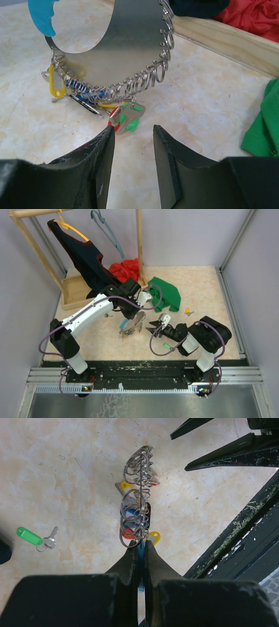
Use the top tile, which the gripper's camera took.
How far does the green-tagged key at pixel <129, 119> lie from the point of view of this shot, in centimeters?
21.4 cm.
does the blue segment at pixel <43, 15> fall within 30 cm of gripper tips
Yes.
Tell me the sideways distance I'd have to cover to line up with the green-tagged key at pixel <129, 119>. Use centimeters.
Left by 0.9 cm.
